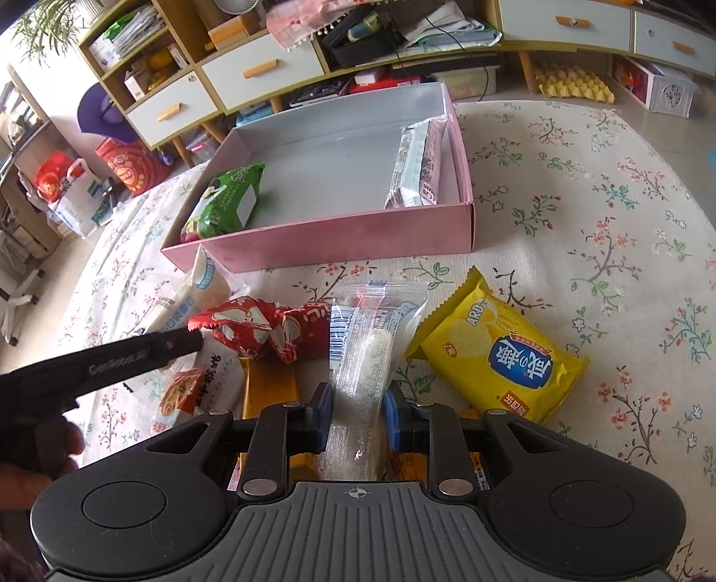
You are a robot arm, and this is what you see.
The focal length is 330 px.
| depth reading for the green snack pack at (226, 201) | 10 inches |
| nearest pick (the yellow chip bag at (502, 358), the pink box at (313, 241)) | the yellow chip bag |
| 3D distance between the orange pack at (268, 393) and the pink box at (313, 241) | 4 inches |
